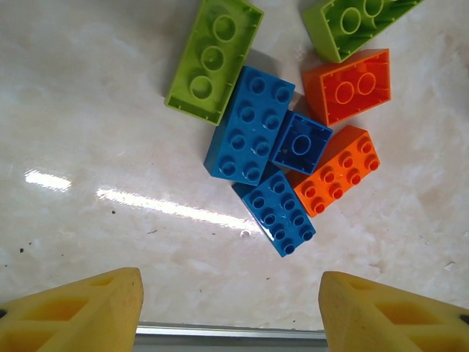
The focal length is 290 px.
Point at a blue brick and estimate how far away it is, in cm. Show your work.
Pixel: (243, 139)
Endpoints: (228, 179), (268, 74)
Apparent size = √((268 - 228)² + (179 - 74)²) = 112 px
Real size ≈ 6.2 cm
Distance from the camera = focal length × real size / apparent size = 290 × 6.2 / 112 = 16.1 cm
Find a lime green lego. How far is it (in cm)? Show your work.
Pixel: (227, 23)
Endpoints: (186, 45), (241, 67)
Apparent size = √((241 - 186)² + (67 - 45)²) = 59 px
Real size ≈ 3.1 cm
Distance from the camera = focal length × real size / apparent size = 290 × 3.1 / 59 = 15.2 cm
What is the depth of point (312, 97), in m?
0.178
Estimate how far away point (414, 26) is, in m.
0.194
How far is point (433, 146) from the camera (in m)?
0.243
